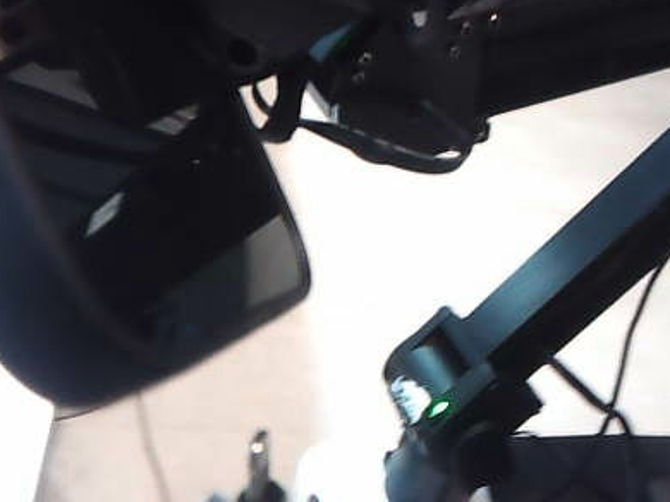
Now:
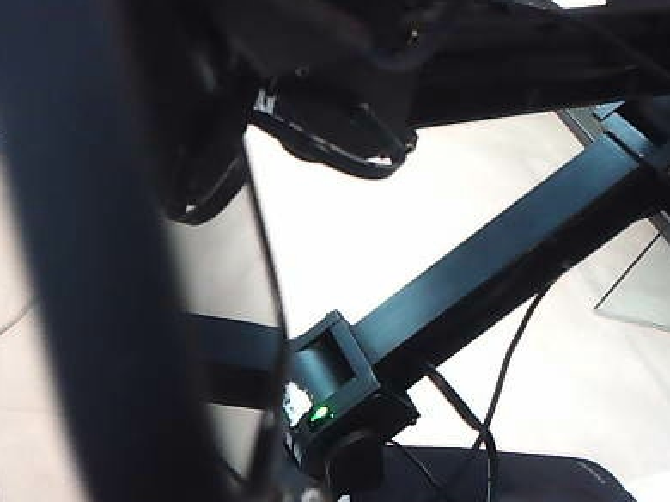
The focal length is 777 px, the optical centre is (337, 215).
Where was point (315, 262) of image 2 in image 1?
[449, 259]
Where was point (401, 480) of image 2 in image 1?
[539, 470]
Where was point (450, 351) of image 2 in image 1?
[569, 335]
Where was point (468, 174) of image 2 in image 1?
[602, 151]
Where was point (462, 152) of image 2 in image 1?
[594, 128]
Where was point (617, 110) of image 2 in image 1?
out of view
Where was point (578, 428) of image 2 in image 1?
out of view
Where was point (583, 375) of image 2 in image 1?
out of view
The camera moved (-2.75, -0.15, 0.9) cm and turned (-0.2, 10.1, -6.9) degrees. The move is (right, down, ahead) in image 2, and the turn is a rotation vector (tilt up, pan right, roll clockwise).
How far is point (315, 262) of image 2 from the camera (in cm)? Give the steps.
In image 1: (449, 259)
Lens distortion: small
With the camera's turn undone = (449, 259) rotated by (0.2, -10.1, 6.9) degrees = (306, 261)
Disparity in x = 306 - 315 = -9 px, too small to triangulate
Depth: about 224.3 cm
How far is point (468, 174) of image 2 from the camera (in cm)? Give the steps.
In image 1: (602, 151)
Lens distortion: small
With the camera's turn undone = (602, 151) rotated by (0.2, -10.1, 6.9) degrees = (462, 174)
Disparity in x = 462 - 468 = -6 px, too small to triangulate
Depth: about 334.6 cm
